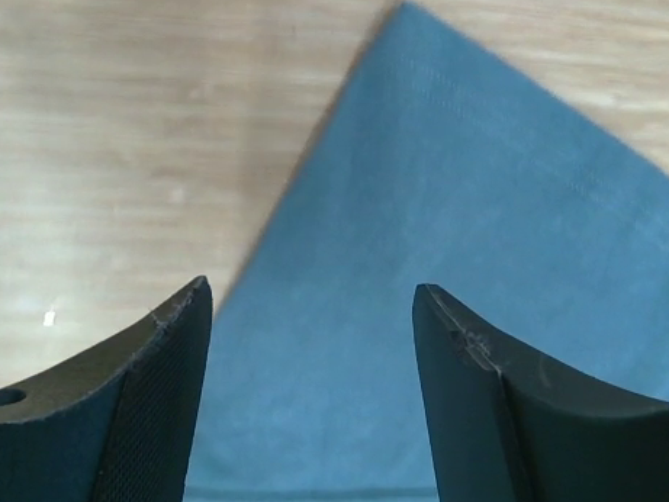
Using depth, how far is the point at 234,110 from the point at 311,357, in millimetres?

Roughly 92 millimeters in a straight line.

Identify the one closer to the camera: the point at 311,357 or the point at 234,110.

The point at 234,110 is closer.

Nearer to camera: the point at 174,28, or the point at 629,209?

The point at 174,28 sits closer.

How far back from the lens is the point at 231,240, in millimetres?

Approximately 191 millimeters.

